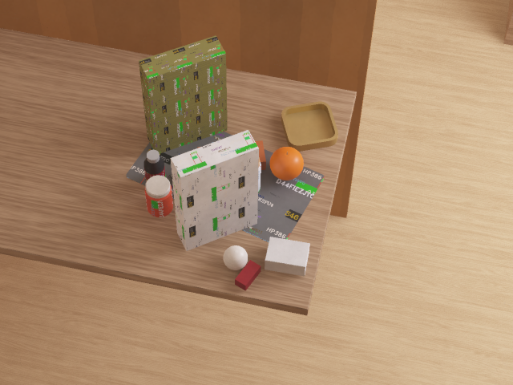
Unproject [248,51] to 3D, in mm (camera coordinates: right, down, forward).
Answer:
(-21, -387, 3130)

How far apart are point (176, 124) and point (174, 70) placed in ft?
0.659

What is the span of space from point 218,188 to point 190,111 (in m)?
0.299

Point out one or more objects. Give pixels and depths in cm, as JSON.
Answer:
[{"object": "bottle", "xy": [154, 164], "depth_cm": 267.5}]

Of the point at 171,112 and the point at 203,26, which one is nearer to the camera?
the point at 171,112

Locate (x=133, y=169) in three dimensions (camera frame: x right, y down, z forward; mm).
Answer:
(-301, -56, 2784)

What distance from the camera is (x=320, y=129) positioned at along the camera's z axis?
2.855 metres

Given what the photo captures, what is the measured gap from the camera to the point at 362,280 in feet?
11.718

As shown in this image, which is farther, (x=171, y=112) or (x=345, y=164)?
(x=345, y=164)

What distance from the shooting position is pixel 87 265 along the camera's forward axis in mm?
2634

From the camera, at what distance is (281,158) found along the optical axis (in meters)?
2.717

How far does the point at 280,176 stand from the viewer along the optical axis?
8.954 ft

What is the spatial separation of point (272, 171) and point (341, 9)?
48.6 centimetres

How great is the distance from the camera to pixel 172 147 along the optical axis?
2.811m

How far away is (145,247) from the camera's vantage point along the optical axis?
266.1 cm

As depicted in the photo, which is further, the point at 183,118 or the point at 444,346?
the point at 444,346

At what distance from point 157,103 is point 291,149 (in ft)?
1.120

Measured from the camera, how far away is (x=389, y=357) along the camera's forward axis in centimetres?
342.4
